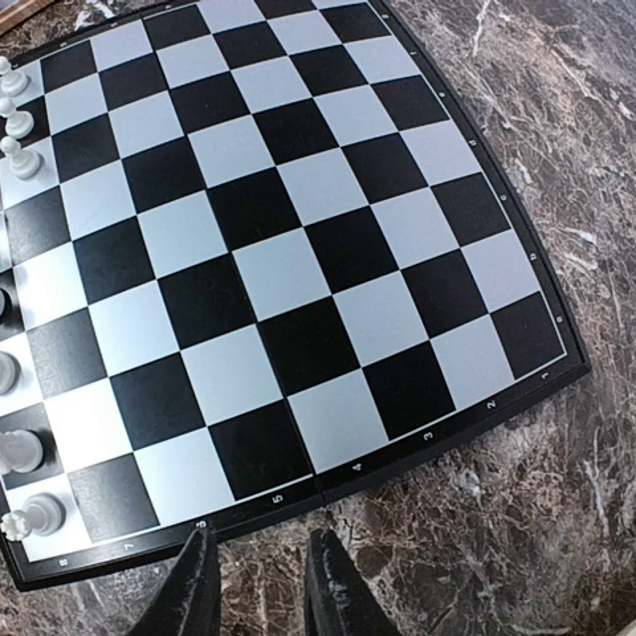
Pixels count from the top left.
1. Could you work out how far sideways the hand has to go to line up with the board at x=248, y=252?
left 0.6 cm
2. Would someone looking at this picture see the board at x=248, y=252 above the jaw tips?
yes
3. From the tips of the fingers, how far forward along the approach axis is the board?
11.7 cm
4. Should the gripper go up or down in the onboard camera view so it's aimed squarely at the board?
up
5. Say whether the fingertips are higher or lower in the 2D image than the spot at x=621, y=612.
higher
